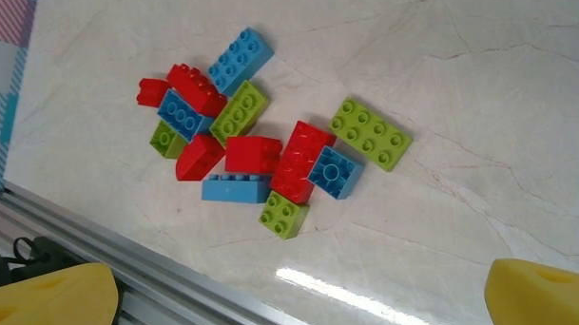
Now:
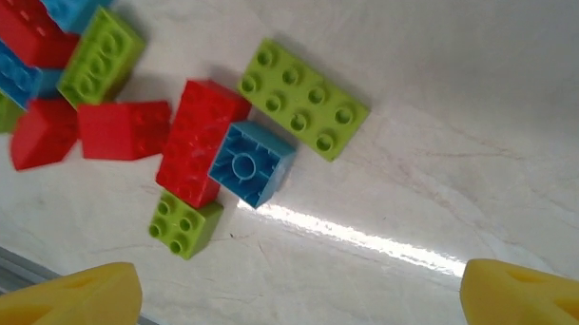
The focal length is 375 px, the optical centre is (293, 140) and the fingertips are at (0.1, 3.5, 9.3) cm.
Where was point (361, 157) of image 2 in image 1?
[407, 170]
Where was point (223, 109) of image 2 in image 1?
[320, 138]
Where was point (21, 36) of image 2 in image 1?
[196, 95]
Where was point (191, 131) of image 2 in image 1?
[297, 152]
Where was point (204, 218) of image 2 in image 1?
[299, 208]
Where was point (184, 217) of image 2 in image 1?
[286, 206]
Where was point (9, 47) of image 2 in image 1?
[186, 103]
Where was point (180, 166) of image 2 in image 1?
[288, 174]
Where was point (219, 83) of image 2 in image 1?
[315, 125]
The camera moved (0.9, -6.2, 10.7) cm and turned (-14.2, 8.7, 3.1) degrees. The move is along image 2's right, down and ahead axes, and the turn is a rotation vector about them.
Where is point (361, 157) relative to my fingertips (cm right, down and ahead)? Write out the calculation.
Match in image 1: (407, 170)
Lens distortion: small
With the camera's turn undone = (407, 170) rotated by (14.2, -8.7, -3.1) degrees = (347, 72)
Disparity in y = 72 - 157 = -85 px
Pixels from centre = 72 - 140 = -68 px
Depth = (focal length × move down - pixels from centre × move ahead) / disparity = (375 × (-6.2) - (-68) × 10.7) / (-85) = (-2325 - (-727.6)) / (-85) = -1597.4 / (-85) = 18.8 cm
Right of the camera = (x - centre x) × depth / focal length = (361 - 293) × 18.8 / 375 = 3.4 cm
Down from the camera = (y - centre y) × depth / focal length = (157 - 140) × 18.8 / 375 = 0.9 cm
Offset = (right, down, depth) - fingertips = (3.4, 0.9, 18.8) - (0.1, 3.5, 9.3) = (3.3, -2.6, 9.5) cm
Would closing now pinch that exact spot? no
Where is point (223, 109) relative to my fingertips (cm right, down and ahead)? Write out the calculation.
Match in image 1: (320, 138)
Lens distortion: small
With the camera's turn undone = (320, 138) rotated by (14.2, -8.7, -3.1) degrees = (260, 43)
Disparity in y = 43 - 109 = -66 px
Pixels from centre = 43 - 140 = -97 px
Depth = (focal length × move down - pixels from centre × move ahead) / disparity = (375 × (-6.2) - (-97) × 10.7) / (-66) = (-2325 - (-1037.9)) / (-66) = -1287.1 / (-66) = 19.5 cm
Right of the camera = (x - centre x) × depth / focal length = (223 - 293) × 19.5 / 375 = -3.6 cm
Down from the camera = (y - centre y) × depth / focal length = (109 - 140) × 19.5 / 375 = -1.6 cm
Offset = (right, down, depth) - fingertips = (-3.6, -1.6, 19.5) - (0.1, 3.5, 9.3) = (-3.7, -5.1, 10.2) cm
Would closing now pinch that exact spot? no
